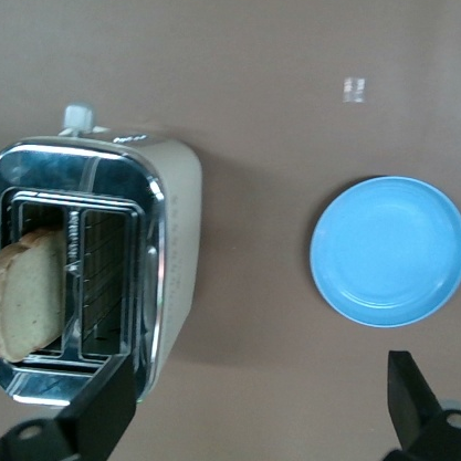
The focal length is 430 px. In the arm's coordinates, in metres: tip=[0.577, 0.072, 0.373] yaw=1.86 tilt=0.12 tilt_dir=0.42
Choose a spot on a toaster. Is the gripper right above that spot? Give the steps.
Toaster: at (122, 190)
Spot straight below the gripper: (277, 186)
Error right in the image ≈ -0.125 m
Error up in the image ≈ 0.032 m
Image right, in the arm's axes = (cos(yaw), sin(yaw)) = (cos(1.86), sin(1.86)) = (-0.285, 0.958)
Image up, in the arm's axes = (-sin(yaw), cos(yaw)) = (-0.958, -0.285)
Move = error right × image right + error up × image up = -0.125 × (-0.285, 0.958) + 0.032 × (-0.958, -0.285) = (0.005, -0.129) m
New position = tip + move = (0.577, 0.072) + (0.005, -0.129) = (0.582, -0.057) m
Distance to move = √(0.005² + (-0.129)²) = 0.129 m
Lined up (within 0.02 m)? 0.129 ≥ 0.02, so no
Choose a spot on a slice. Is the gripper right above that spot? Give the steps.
Slice: at (20, 294)
Spot straight below the gripper: (277, 186)
Error right in the image ≈ -0.206 m
Error up in the image ≈ -0.046 m
Image right, in the arm's axes = (cos(yaw), sin(yaw)) = (cos(1.86), sin(1.86)) = (-0.285, 0.958)
Image up, in the arm's axes = (-sin(yaw), cos(yaw)) = (-0.958, -0.285)
Move = error right × image right + error up × image up = -0.206 × (-0.285, 0.958) + (-0.046) × (-0.958, -0.285) = (0.103, -0.184) m
New position = tip + move = (0.577, 0.072) + (0.103, -0.184) = (0.680, -0.112) m
Distance to move = √(0.103² + (-0.184)²) = 0.211 m
Lined up (within 0.02 m)? 0.211 ≥ 0.02, so no
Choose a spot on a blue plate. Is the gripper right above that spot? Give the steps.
Blue plate: at (389, 251)
Spot straight below the gripper: (277, 186)
Error right in the image ≈ 0.143 m
Error up in the image ≈ -0.087 m
Image right, in the arm's axes = (cos(yaw), sin(yaw)) = (cos(1.86), sin(1.86)) = (-0.285, 0.958)
Image up, in the arm's axes = (-sin(yaw), cos(yaw)) = (-0.958, -0.285)
Move = error right × image right + error up × image up = 0.143 × (-0.285, 0.958) + (-0.087) × (-0.958, -0.285) = (0.043, 0.162) m
New position = tip + move = (0.577, 0.072) + (0.043, 0.162) = (0.620, 0.234) m
Distance to move = √(0.043² + 0.162²) = 0.168 m
Lined up (within 0.02 m)? 0.168 ≥ 0.02, so no
